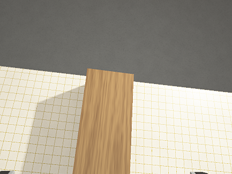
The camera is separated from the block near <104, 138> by 8 in.
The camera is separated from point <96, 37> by 44 in.
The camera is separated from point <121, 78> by 8 in.
